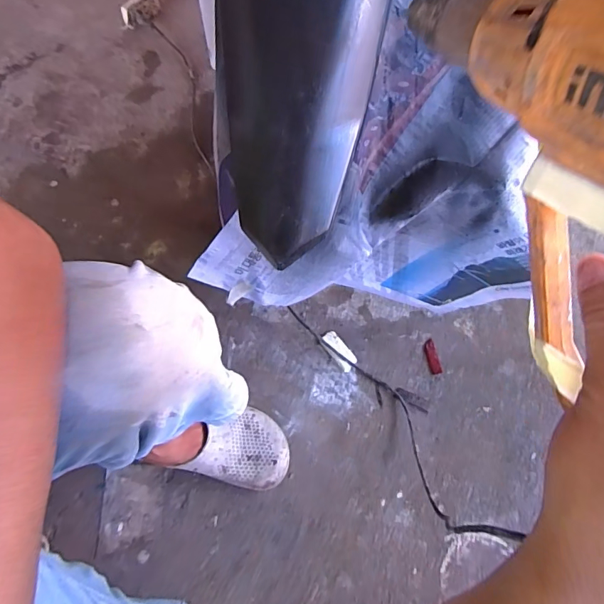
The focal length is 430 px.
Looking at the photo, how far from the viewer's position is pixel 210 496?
741 millimetres

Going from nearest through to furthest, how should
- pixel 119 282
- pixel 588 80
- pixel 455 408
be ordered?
1. pixel 588 80
2. pixel 119 282
3. pixel 455 408

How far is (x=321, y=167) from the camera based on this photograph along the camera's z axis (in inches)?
12.42

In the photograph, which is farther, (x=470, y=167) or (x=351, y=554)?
(x=351, y=554)

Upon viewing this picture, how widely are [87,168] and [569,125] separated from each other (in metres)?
1.05

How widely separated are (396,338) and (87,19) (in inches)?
48.88

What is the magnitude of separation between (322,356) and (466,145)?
1.541 ft

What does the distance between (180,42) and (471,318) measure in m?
1.11

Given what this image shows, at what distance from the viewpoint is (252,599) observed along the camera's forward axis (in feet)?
2.27

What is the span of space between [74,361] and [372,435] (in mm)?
600

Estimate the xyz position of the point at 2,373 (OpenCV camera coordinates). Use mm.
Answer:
(-148, 34, 229)

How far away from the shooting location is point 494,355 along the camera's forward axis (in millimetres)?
826

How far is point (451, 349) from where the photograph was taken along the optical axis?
827mm

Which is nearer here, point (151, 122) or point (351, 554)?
point (351, 554)

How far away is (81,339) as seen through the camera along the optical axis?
0.28 metres

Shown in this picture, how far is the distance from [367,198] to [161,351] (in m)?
0.35

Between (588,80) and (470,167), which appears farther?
(470,167)

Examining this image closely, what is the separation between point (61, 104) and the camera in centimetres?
106.4

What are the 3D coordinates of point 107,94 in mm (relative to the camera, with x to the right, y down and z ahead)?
(-490, -526, 1079)

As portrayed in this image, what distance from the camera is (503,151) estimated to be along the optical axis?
0.47 m

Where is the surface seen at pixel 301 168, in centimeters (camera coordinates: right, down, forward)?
(0.0, -10.0, 31.2)

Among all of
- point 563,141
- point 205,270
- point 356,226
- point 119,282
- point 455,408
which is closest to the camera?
point 563,141

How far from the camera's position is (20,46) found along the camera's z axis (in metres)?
1.16
